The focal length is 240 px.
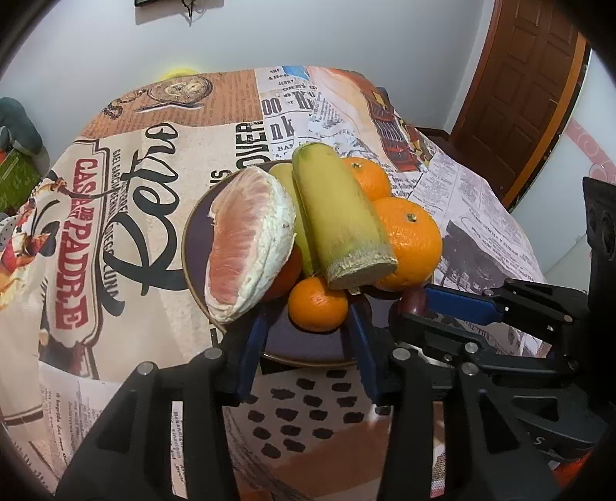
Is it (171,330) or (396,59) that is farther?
(396,59)

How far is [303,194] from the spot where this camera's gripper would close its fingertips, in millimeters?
68

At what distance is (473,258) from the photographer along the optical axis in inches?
8.00

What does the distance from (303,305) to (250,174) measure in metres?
0.079

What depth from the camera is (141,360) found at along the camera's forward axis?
0.377 feet

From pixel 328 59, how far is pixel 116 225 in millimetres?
1344

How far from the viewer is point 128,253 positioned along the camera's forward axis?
156 mm

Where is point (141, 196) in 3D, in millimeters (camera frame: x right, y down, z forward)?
(-173, -53, 195)

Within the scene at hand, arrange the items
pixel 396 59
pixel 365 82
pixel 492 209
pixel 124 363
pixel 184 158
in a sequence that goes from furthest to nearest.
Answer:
1. pixel 396 59
2. pixel 365 82
3. pixel 492 209
4. pixel 184 158
5. pixel 124 363

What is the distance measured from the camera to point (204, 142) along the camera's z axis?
270 mm

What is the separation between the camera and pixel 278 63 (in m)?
0.941

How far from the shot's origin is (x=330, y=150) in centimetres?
15.6

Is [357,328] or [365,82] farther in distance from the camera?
[365,82]

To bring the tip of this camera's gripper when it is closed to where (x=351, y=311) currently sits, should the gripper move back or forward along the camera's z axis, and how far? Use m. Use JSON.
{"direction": "back", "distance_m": 0.021}

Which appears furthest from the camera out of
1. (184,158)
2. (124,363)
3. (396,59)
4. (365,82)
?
(396,59)

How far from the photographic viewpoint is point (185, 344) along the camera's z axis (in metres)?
0.129

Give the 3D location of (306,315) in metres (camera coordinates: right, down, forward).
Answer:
(-0.001, 0.036, 0.123)

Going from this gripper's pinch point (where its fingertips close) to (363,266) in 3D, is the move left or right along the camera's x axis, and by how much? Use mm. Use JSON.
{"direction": "right", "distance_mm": 24}

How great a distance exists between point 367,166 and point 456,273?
13.0 centimetres

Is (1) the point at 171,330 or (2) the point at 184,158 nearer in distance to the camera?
(1) the point at 171,330

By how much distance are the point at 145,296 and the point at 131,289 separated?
16 mm

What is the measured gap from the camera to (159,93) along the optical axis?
0.985 ft

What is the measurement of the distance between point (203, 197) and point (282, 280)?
109mm

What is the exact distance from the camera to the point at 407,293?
0.137 meters

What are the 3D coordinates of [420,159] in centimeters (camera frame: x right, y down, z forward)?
(16.2, -12.8, 29.9)

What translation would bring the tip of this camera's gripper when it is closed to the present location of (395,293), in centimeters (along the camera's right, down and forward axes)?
(6.4, -0.1, 3.4)

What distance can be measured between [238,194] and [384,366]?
10.9 centimetres
